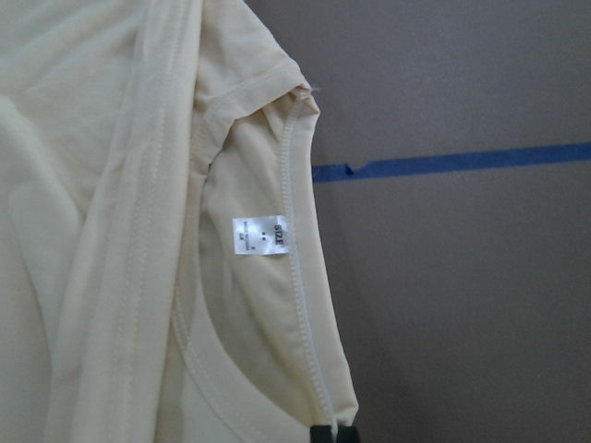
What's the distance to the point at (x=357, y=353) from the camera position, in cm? It's roughly 20.0 centimeters from the lens.
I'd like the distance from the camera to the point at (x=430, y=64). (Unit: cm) Somewhere near 25.0 centimeters.
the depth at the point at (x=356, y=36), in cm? I'd estimate 26.2 centimeters.
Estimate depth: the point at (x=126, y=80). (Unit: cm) Roughly 26.0 centimeters.
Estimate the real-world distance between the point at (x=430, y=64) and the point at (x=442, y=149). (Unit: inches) Approximately 2.2 inches.
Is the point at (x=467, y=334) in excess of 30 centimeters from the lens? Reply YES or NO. NO
